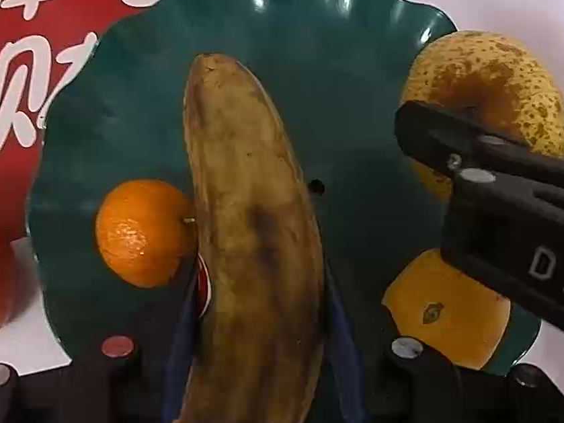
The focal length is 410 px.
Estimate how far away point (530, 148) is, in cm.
8.3
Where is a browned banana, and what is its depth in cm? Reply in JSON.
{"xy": [250, 247], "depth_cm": 9.9}
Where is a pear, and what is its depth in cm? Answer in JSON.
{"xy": [487, 80], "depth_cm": 12.0}
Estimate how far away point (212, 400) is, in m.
0.091
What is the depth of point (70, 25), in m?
0.211
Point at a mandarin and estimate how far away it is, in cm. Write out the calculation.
Location: (142, 235)
Edges: (145, 179), (145, 288)
Apparent size = 288 - 179 = 109 px
Real size ≈ 3.9 cm
Depth = focal length * real size / apparent size = 410 * 3.9 / 109 = 14.7 cm
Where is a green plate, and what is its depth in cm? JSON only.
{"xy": [325, 25], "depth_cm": 20.4}
